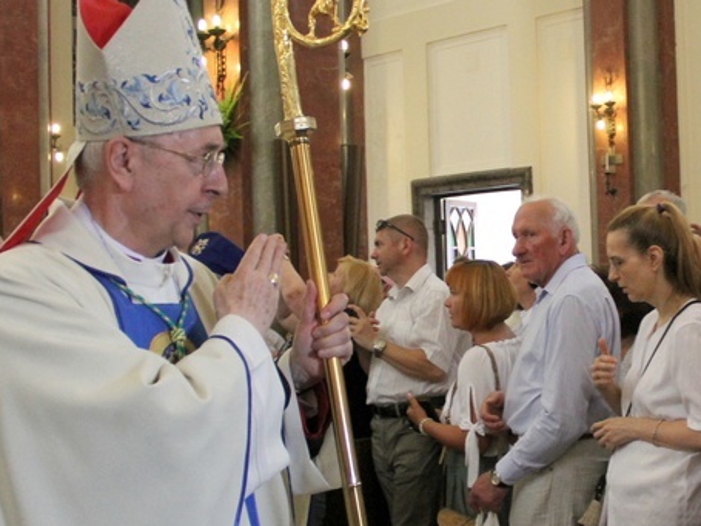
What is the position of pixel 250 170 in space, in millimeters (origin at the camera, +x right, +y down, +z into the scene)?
(-758, -703, 8418)

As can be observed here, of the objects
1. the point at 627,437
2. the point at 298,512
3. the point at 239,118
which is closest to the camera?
the point at 298,512

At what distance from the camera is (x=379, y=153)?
16.2 m

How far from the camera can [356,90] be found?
633 inches

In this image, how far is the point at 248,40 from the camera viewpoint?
851 cm

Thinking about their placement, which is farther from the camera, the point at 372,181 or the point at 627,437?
the point at 372,181

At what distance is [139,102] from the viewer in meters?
2.27

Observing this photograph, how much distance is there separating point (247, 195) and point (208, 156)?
6.17 m

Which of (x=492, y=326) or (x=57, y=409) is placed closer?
(x=57, y=409)

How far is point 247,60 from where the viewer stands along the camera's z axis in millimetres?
8491

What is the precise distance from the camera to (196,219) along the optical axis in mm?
2358

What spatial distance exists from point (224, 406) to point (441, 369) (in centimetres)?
333

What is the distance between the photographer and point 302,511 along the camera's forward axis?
8.78 feet

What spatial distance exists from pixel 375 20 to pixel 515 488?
13107mm

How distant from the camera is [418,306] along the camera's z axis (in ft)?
17.8

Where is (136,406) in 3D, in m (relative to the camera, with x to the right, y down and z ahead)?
(-0.37, 0.25, 1.94)

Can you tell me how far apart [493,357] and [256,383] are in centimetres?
248

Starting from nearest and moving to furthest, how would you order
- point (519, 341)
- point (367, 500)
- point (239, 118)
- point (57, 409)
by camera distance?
point (57, 409)
point (519, 341)
point (367, 500)
point (239, 118)

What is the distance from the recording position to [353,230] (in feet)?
29.4

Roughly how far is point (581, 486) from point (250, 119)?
16.8ft

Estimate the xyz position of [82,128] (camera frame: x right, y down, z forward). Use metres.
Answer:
(-0.56, -0.28, 2.35)

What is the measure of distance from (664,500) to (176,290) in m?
1.75
